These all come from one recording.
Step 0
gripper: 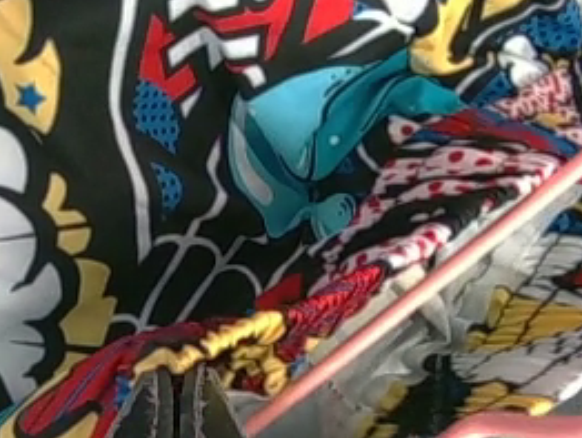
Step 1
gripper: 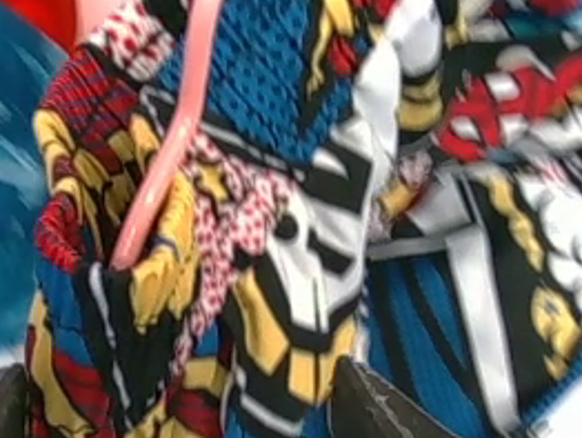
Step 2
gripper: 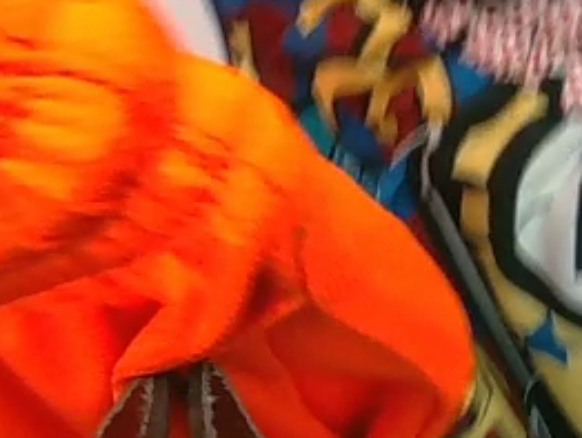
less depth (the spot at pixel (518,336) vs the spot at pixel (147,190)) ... the spot at pixel (147,190)
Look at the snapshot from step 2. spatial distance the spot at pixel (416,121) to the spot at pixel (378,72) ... 1.3 cm
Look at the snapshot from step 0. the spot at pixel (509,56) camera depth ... 26.1 cm
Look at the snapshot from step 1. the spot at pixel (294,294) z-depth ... 18.3 cm
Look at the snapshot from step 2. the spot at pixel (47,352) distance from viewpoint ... 14.3 cm
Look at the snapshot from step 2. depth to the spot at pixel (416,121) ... 19.1 cm
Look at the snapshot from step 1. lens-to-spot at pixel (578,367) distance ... 35.1 cm
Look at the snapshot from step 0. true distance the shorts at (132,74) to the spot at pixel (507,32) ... 11.7 cm
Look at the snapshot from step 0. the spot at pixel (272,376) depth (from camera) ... 16.3 cm
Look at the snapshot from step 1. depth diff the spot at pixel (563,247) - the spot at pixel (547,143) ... -5.6 cm
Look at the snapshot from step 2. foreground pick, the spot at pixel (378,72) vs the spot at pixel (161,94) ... the spot at pixel (161,94)
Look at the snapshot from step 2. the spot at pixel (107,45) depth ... 11.0 cm
